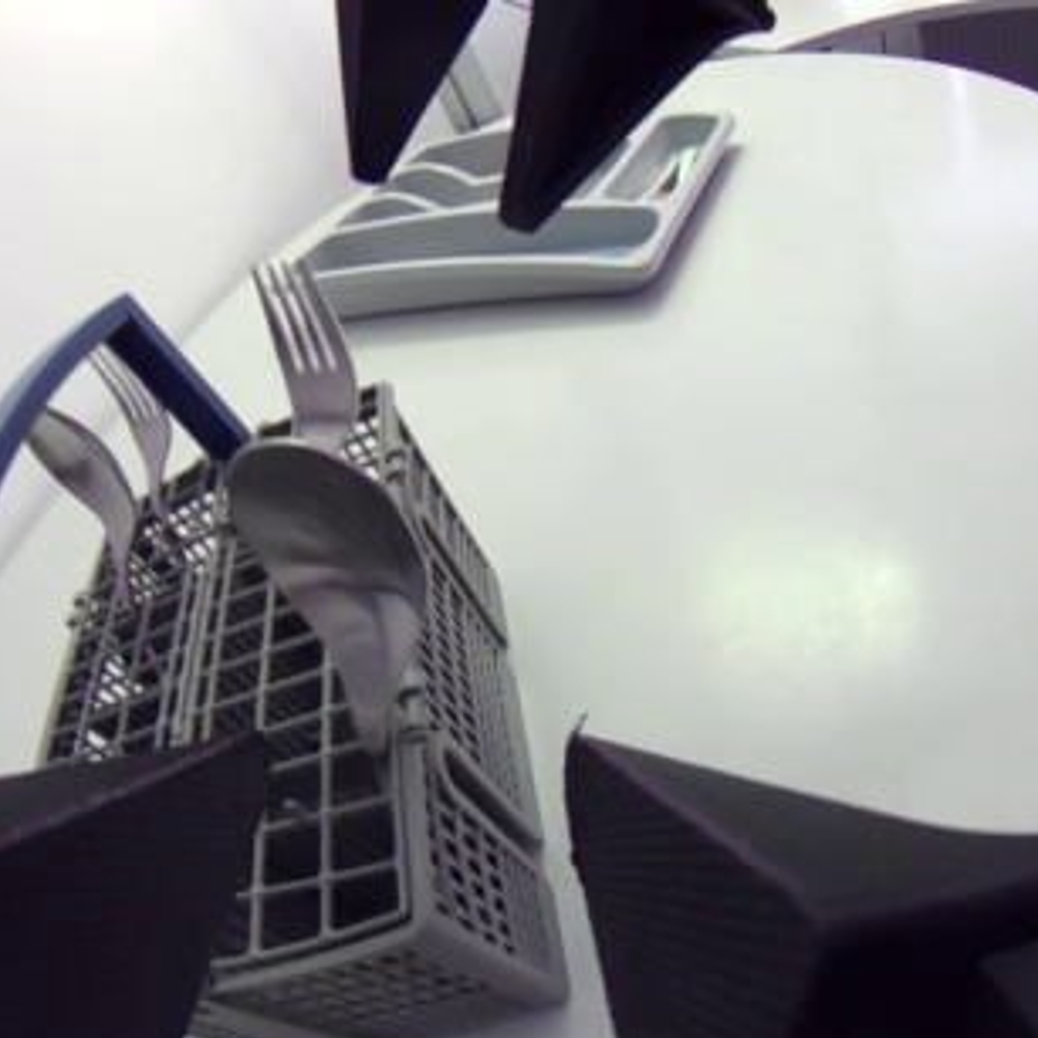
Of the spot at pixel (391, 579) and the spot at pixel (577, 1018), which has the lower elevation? the spot at pixel (577, 1018)
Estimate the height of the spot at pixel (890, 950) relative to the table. around 0.208 m
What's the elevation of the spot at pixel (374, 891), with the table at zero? around 0.109 m
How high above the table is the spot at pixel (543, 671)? around 0.000 m
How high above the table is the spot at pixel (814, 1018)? around 0.204 m
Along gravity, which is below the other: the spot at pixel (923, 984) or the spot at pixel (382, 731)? the spot at pixel (382, 731)
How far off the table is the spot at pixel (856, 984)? around 0.206 m
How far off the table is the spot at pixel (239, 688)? around 0.118 m
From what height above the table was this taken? around 0.262 m
